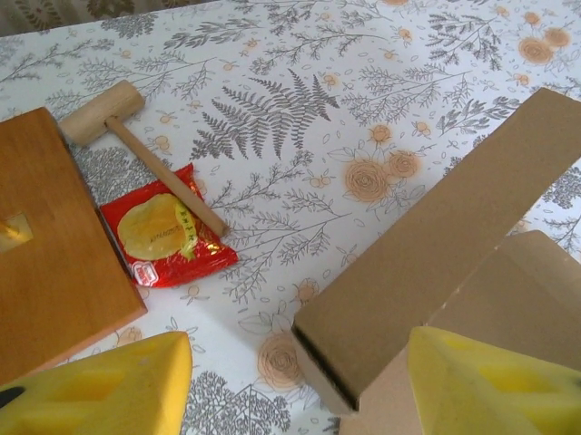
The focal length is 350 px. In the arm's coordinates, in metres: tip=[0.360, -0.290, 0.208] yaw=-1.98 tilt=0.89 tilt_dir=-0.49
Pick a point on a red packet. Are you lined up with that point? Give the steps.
Red packet: at (168, 236)
Going straight down, the gripper lands at: (275, 369)
Offset right in the image ~ -0.083 m
Offset up in the image ~ 0.094 m
Image right, in the arm's axes = (cos(yaw), sin(yaw)) = (cos(-1.98), sin(-1.98)) = (-0.398, -0.917)
Image up, in the arm's axes = (-sin(yaw), cos(yaw)) = (0.917, -0.398)
Move = offset right * image right + offset up * image up = -0.083 * (-0.398, -0.917) + 0.094 * (0.917, -0.398) = (0.119, 0.039) m
Target = tip + move = (0.360, -0.290) + (0.119, 0.039) = (0.479, -0.251) m
Length of the move = sqrt(0.119**2 + 0.039**2) = 0.125 m
Lined up (within 0.02 m)? 0.125 >= 0.02, so no
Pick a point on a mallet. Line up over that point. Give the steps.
Mallet: at (136, 145)
Going straight down, the gripper lands at: (275, 369)
Offset right in the image ~ -0.122 m
Offset up in the image ~ 0.178 m
Image right, in the arm's axes = (cos(yaw), sin(yaw)) = (cos(-1.98), sin(-1.98)) = (-0.398, -0.917)
Image up, in the arm's axes = (-sin(yaw), cos(yaw)) = (0.917, -0.398)
Move = offset right * image right + offset up * image up = -0.122 * (-0.398, -0.917) + 0.178 * (0.917, -0.398) = (0.212, 0.041) m
Target = tip + move = (0.360, -0.290) + (0.212, 0.041) = (0.572, -0.249) m
Length of the move = sqrt(0.212**2 + 0.041**2) = 0.216 m
Lined up to begin with (within 0.02 m)? 0.216 >= 0.02, so no
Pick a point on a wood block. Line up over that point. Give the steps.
Wood block: at (45, 245)
Going straight down, the gripper lands at: (275, 369)
Offset right in the image ~ -0.177 m
Offset up in the image ~ 0.088 m
Image right, in the arm's axes = (cos(yaw), sin(yaw)) = (cos(-1.98), sin(-1.98)) = (-0.398, -0.917)
Image up, in the arm's axes = (-sin(yaw), cos(yaw)) = (0.917, -0.398)
Move = offset right * image right + offset up * image up = -0.177 * (-0.398, -0.917) + 0.088 * (0.917, -0.398) = (0.151, 0.127) m
Target = tip + move = (0.360, -0.290) + (0.151, 0.127) = (0.511, -0.163) m
Length of the move = sqrt(0.151**2 + 0.127**2) = 0.197 m
Lined up to begin with (within 0.02 m)? 0.197 >= 0.02, so no
